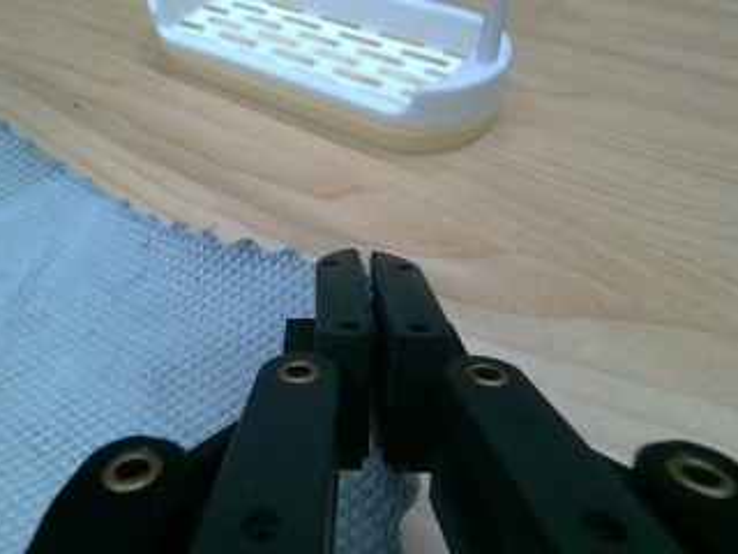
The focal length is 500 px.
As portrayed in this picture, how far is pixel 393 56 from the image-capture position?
0.21 m

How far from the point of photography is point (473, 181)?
18.2 centimetres

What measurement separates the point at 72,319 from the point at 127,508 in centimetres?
10.2

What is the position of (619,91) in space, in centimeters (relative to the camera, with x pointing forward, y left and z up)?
(21.7, -10.3, 7.7)

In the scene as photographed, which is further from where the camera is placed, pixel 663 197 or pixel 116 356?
pixel 663 197

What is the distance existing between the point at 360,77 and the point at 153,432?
6.08 inches

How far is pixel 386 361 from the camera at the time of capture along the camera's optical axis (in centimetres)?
8.1

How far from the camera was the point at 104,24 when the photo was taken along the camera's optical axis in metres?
0.25

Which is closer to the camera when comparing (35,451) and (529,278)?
(35,451)

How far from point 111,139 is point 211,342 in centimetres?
12.3

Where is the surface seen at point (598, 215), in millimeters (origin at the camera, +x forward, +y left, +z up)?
(172, -75, 20)

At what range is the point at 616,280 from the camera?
156mm

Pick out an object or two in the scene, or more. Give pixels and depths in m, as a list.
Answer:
- cloth (8, 312): 0.135 m

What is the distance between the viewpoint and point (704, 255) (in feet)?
0.53

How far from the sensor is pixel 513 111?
20.7 cm

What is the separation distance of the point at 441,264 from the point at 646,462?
10.1cm

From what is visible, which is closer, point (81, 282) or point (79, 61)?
point (81, 282)

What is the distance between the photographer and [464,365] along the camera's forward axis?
75 millimetres
